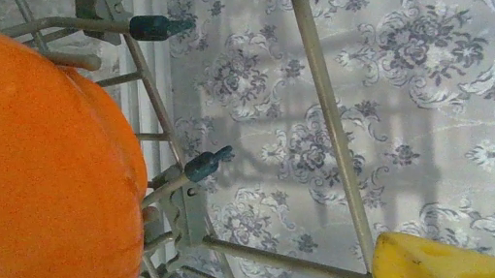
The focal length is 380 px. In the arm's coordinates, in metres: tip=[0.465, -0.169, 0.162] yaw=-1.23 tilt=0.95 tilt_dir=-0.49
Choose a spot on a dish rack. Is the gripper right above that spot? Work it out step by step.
Dish rack: at (102, 17)
Where the gripper would land: (17, 211)
Gap right in the picture ≈ 0.000 m
Gap up in the picture ≈ 0.080 m
Picture right, in the arm's axes = (cos(yaw), sin(yaw)) = (cos(-1.23), sin(-1.23)) = (0.334, -0.942)
Picture up, in the arm's axes = (-sin(yaw), cos(yaw)) = (0.942, 0.334)
Move = gap right × picture right + gap up × picture up = 0.000 × (0.334, -0.942) + 0.080 × (0.942, 0.334) = (0.075, 0.027) m
Goal = tip + move = (0.465, -0.169) + (0.075, 0.027) = (0.540, -0.142) m
Distance to move = √(0.075² + 0.027²) = 0.080 m
Lined up (within 0.02 m)? 0.080 ≥ 0.02, so no
